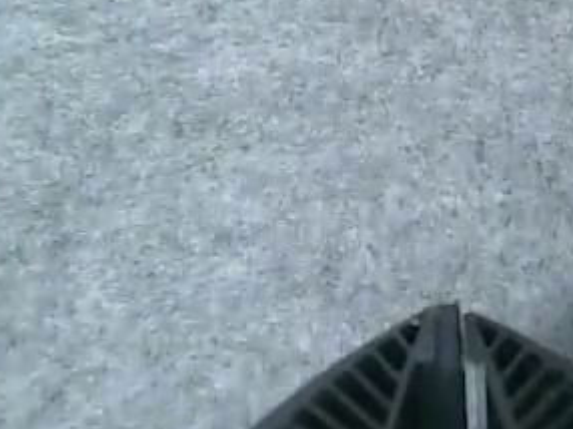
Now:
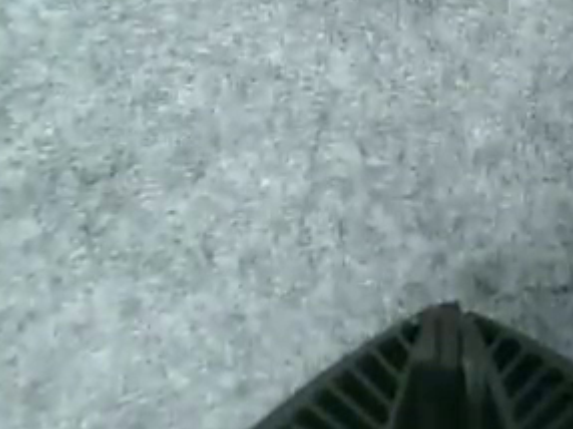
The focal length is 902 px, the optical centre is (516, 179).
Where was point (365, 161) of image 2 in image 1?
out of view
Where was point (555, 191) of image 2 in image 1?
out of view
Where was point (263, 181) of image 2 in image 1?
out of view
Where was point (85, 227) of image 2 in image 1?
out of view
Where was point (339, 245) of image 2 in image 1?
out of view
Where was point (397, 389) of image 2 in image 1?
on the gripper
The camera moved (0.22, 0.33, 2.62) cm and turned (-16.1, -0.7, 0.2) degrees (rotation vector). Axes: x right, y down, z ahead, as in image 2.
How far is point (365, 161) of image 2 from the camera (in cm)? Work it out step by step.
In image 1: out of view, so can't triangulate
Depth by eye ≈ 16.3 cm
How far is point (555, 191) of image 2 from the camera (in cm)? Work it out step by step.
In image 1: out of view, so can't triangulate
Depth by eye ≈ 16.2 cm
